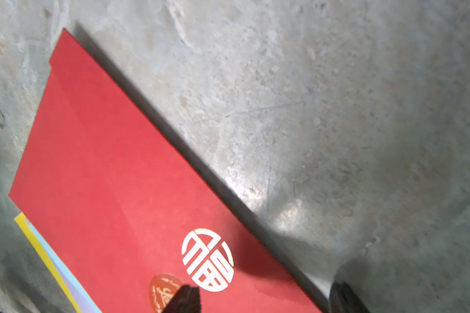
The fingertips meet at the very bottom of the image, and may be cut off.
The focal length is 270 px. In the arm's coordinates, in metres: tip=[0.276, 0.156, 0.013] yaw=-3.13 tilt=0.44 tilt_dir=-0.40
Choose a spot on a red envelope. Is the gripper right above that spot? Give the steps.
Red envelope: pixel (129, 215)
Going straight down, the gripper lands at: (273, 274)
Offset right in the image ≈ -0.077 m
Offset up in the image ≈ 0.006 m
Image right, in the arm's axes = (cos(yaw), sin(yaw)) = (cos(-3.13), sin(-3.13)) = (-1.000, -0.012)
Image up, in the arm's axes = (-sin(yaw), cos(yaw)) = (0.012, -1.000)
Move = offset right × image right + offset up × image up = -0.077 × (-1.000, -0.012) + 0.006 × (0.012, -1.000) = (0.077, -0.005) m
Target = tip + move = (0.276, 0.156) + (0.077, -0.005) = (0.353, 0.151) m
Distance to move = √(0.077² + (-0.005)²) = 0.077 m
Lined up (within 0.02 m)? 0.077 ≥ 0.02, so no
